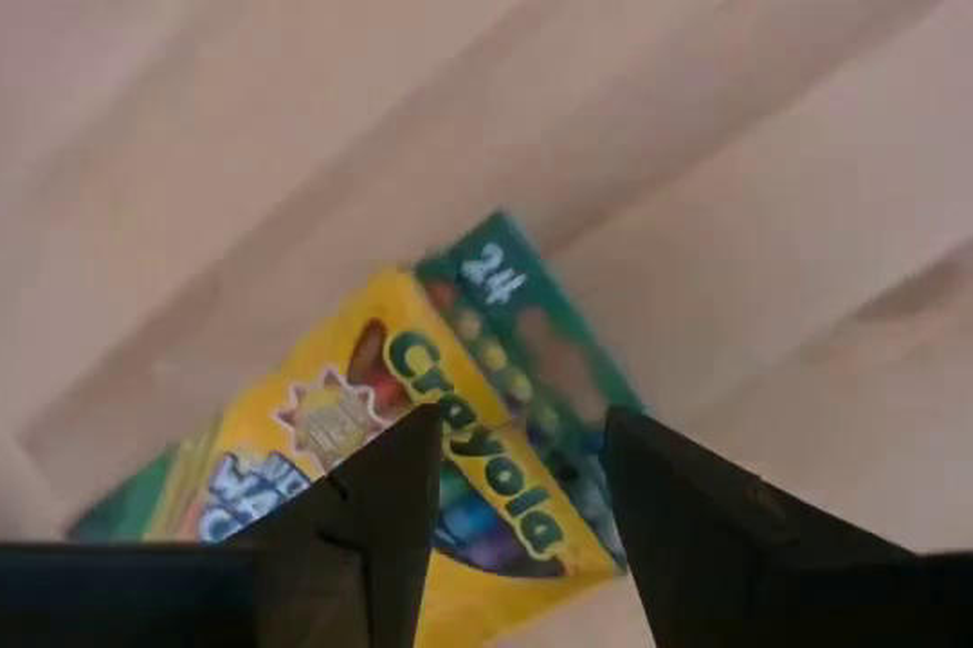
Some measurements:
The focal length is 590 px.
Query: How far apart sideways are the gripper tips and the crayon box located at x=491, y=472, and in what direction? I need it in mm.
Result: Something like 8 mm to the left.
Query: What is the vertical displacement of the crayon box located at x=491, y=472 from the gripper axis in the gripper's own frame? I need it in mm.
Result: Should be 9 mm down.
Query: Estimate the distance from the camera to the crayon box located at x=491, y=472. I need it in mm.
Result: 111 mm or so.
